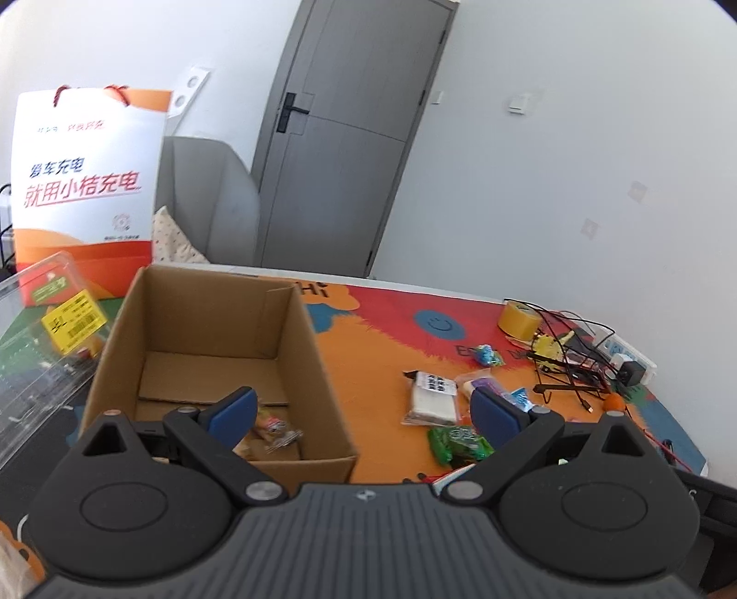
Need the closer of point [223, 365] and point [510, 355] to the camera.
=> Point [223, 365]
Where in the image do you see a wrapped snack, and how far from the camera (in millimetres)?
=> [272, 429], 252 mm
What distance is point [322, 160] from the camera at (millimetres)?
=> 1798 mm
Give the depth of the cardboard box at [221, 323] relative to the camera. [millimetres]
=> 320 mm
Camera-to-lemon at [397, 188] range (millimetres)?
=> Not found
The table mat at [369, 350] vs point [121, 357]: is the first one farther from the camera?
=> Yes
